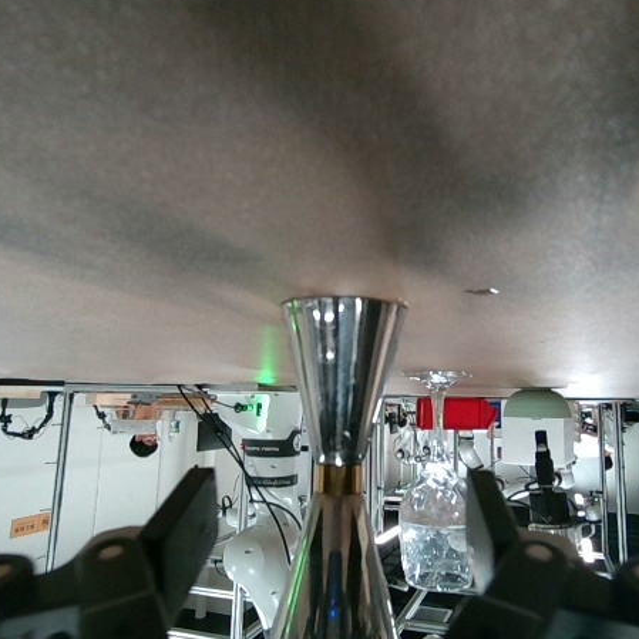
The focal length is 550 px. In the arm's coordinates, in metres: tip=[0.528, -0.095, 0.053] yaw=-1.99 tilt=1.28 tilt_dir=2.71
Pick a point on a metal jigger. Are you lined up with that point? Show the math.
Metal jigger: pixel (343, 336)
Going straight down, the gripper lands at: (340, 479)
Offset right in the picture ≈ 0.001 m
Offset up in the picture ≈ 0.010 m
Picture right, in the arm's axes = (cos(yaw), sin(yaw)) = (cos(-1.99), sin(-1.99)) = (-0.407, -0.913)
Picture up, in the arm's axes = (-sin(yaw), cos(yaw)) = (0.913, -0.407)
Move = offset right · picture right + offset up · picture up = 0.001 · (-0.407, -0.913) + 0.010 · (0.913, -0.407) = (0.009, -0.005) m
Target = tip + move = (0.528, -0.095) + (0.009, -0.005) = (0.537, -0.100) m
Distance to move = √(0.009² + (-0.005)²) = 0.010 m
Lined up (within 0.02 m)? 0.010 < 0.02, so yes
